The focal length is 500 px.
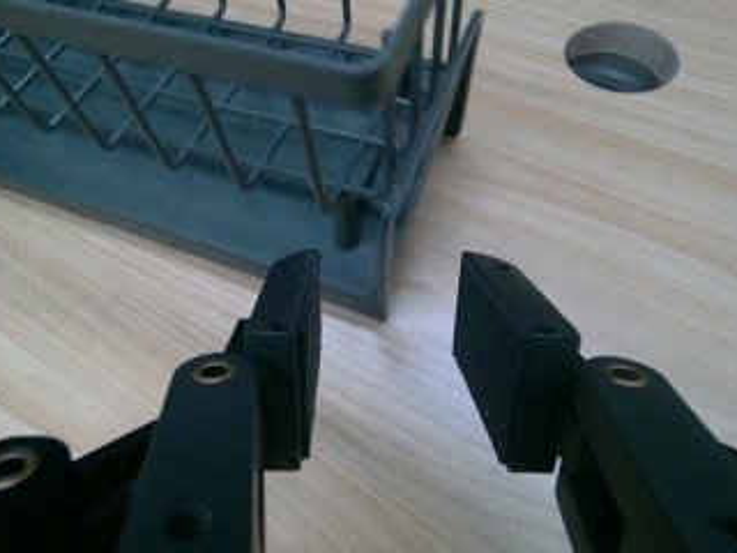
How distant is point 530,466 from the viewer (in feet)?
0.272

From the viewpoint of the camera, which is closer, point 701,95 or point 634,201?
point 634,201

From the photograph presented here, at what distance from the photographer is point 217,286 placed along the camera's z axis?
18.9 centimetres

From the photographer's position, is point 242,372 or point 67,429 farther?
point 67,429

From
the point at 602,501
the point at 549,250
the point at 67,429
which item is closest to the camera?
the point at 602,501

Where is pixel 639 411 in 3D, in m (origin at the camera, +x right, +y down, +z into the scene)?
(0.034, 0.017, 0.065)

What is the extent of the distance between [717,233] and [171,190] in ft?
0.678

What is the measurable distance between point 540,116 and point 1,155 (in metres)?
0.234

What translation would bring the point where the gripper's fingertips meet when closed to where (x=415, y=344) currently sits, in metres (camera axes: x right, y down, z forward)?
(0.012, 0.017, 0.062)

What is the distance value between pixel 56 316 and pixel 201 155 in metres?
0.083

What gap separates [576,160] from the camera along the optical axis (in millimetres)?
210

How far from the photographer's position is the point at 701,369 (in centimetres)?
16.6

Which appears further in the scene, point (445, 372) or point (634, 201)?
point (634, 201)

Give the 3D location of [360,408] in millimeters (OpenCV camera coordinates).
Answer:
(-3, 44, 165)

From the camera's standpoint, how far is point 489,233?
7.68 inches

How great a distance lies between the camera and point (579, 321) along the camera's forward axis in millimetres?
176

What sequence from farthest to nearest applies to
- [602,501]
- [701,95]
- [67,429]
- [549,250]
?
[701,95] > [549,250] > [67,429] > [602,501]

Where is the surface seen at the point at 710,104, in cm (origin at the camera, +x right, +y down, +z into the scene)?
(14.8, -7.4, 22.1)

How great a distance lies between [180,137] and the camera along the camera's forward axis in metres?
0.193

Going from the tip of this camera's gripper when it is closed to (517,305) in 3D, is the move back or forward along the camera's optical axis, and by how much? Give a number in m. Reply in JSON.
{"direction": "back", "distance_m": 0.029}

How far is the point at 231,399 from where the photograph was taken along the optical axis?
2.58 inches

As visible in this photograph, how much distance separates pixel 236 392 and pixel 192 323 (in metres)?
0.125

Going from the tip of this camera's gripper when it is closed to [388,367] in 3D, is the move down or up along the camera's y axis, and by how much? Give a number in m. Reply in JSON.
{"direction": "down", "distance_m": 0.025}

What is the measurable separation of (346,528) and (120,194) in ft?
0.486

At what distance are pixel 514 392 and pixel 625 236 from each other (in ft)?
0.455

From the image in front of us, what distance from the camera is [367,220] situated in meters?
0.173

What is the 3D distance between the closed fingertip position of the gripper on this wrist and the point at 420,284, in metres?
0.075
